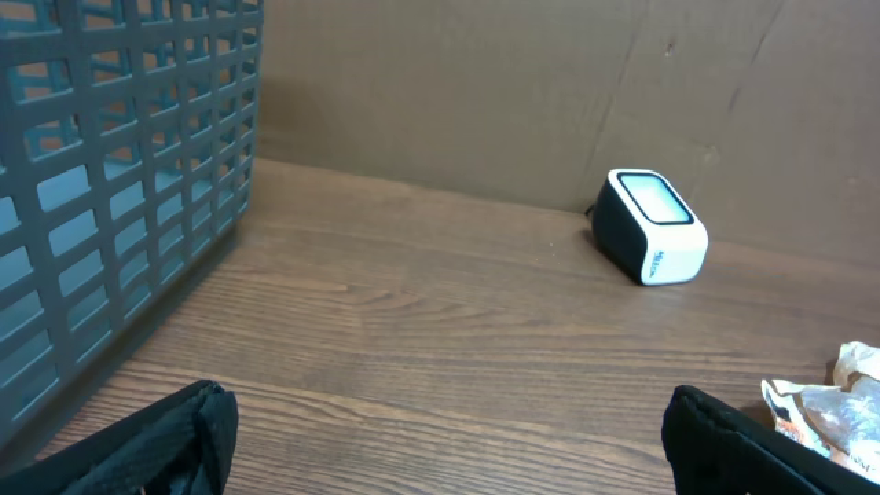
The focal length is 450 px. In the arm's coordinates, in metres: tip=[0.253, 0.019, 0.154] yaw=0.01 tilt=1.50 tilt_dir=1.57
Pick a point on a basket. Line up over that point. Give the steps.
Basket: pixel (129, 73)
Spot straight below the gripper: below the picture
Error right in the picture ≈ -0.156 m
Error up in the picture ≈ 0.164 m
Picture right, in the arm's axes = (cos(yaw), sin(yaw)) = (cos(0.01), sin(0.01)) = (1.000, 0.010)
Picture up, in the arm's axes = (-sin(yaw), cos(yaw)) = (-0.010, 1.000)
Move = error right * picture right + error up * picture up = -0.156 * (1.000, 0.010) + 0.164 * (-0.010, 1.000) = (-0.158, 0.162) m
New position = tip + move = (0.253, 0.019) + (-0.158, 0.162) = (0.095, 0.181) m
Length of the move = sqrt((-0.158)^2 + 0.162^2) = 0.226 m
Lined up to begin with (within 0.02 m)? 0.226 >= 0.02, so no
